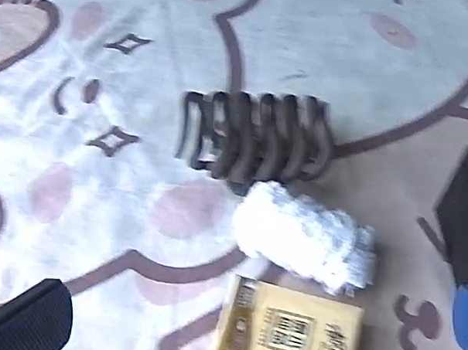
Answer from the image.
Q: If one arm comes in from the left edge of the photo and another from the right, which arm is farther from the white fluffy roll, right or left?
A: left
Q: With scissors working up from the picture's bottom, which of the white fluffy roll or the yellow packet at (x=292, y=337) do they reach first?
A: the yellow packet
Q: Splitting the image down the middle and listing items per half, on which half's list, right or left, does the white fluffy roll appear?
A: right
